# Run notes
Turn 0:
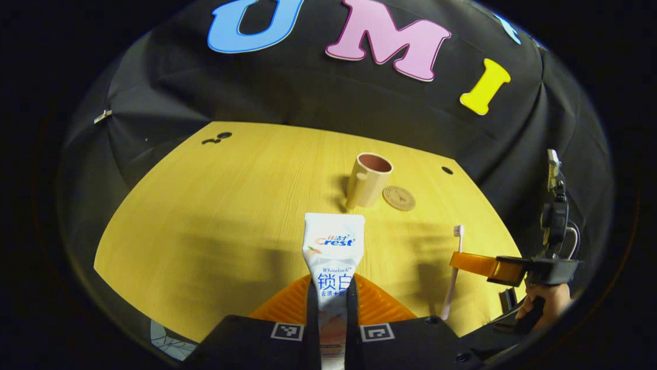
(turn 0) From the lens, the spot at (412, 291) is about 0.253 metres away.
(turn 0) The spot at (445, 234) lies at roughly 0.371 metres from the camera.
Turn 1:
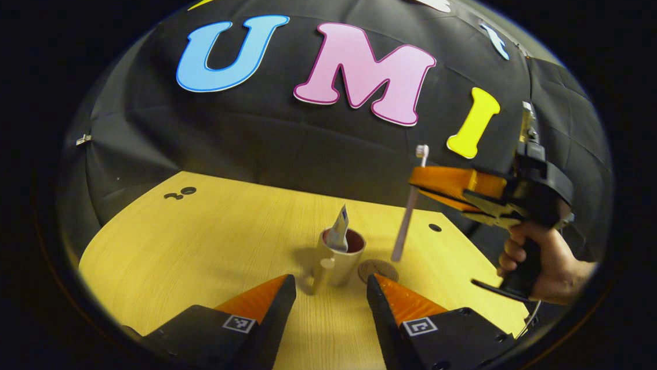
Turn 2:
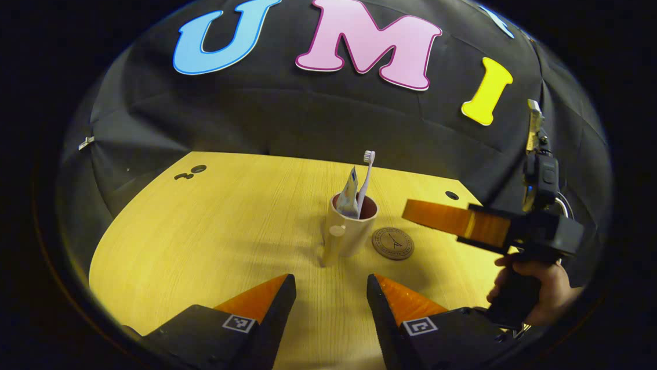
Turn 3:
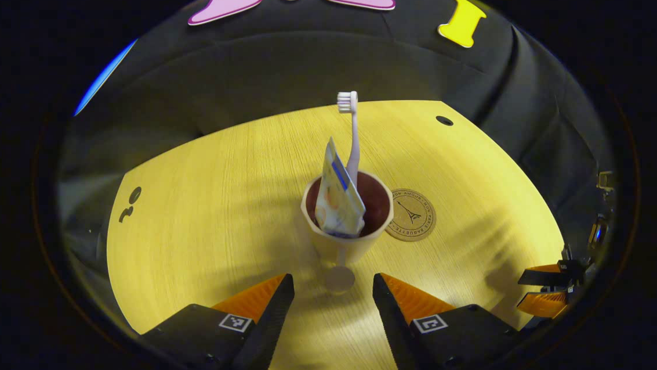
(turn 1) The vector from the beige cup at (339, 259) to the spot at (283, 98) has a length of 0.446 metres.
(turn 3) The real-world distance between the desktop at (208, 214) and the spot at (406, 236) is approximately 0.297 metres.
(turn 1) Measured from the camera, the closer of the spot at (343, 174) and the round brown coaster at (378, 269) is the round brown coaster at (378, 269).
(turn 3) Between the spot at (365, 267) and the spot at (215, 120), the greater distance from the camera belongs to the spot at (215, 120).
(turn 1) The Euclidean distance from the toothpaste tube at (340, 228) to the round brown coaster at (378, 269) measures 0.175 metres.
